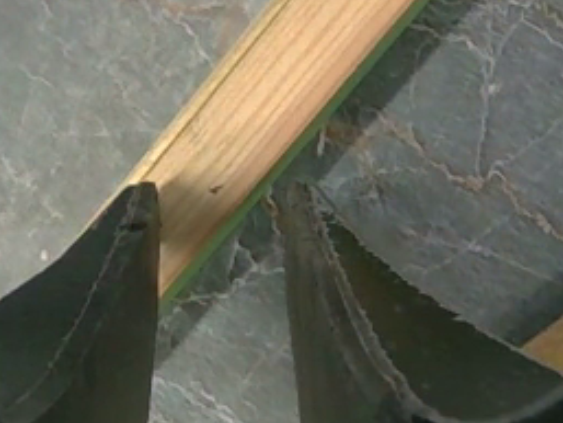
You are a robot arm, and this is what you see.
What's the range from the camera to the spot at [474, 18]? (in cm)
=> Somewhere near 15.9 cm.
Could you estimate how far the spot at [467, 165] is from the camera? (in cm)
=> It's about 16.3 cm away.
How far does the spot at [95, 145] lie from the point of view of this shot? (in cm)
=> It's about 17.7 cm away.
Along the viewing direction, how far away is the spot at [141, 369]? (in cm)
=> 11.4 cm, roughly.
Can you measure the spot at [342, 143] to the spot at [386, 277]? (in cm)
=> Estimated: 6.5 cm.
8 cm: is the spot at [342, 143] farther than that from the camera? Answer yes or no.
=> Yes
